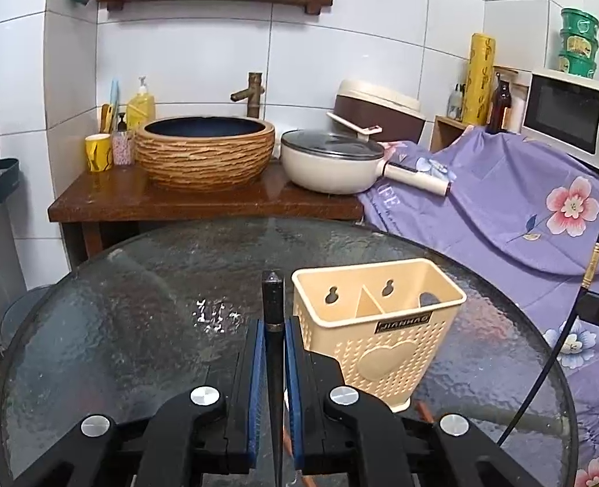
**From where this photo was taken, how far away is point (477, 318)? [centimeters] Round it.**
approx. 51 cm

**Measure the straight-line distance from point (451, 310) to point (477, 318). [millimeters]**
approx. 287 mm

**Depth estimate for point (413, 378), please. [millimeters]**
approx. 329 mm

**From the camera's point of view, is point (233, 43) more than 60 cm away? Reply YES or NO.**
YES

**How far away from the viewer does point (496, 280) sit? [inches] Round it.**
approx. 30 in

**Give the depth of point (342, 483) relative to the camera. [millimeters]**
approx. 273 mm

